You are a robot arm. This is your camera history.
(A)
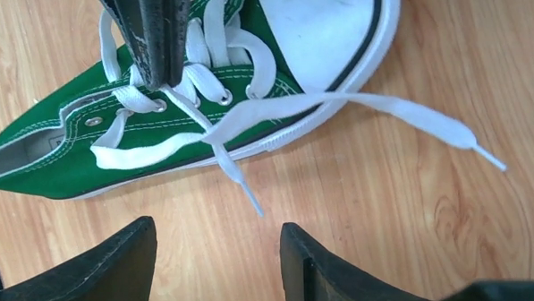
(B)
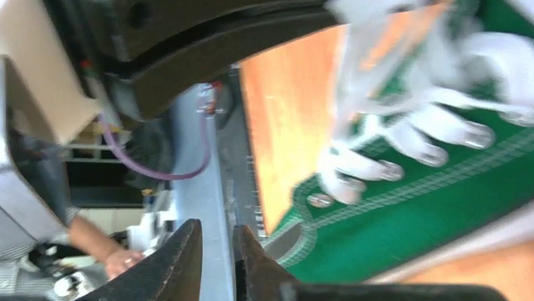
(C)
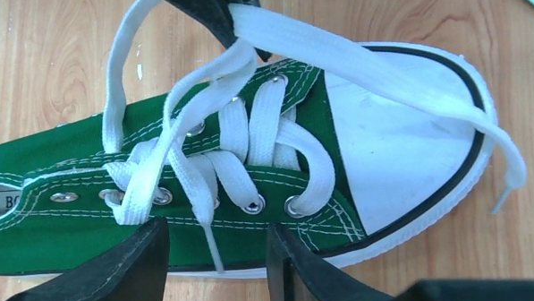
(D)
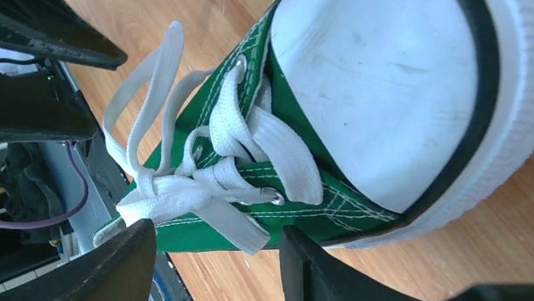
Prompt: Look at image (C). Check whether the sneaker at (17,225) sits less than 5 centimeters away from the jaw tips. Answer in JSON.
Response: {"answer": false}

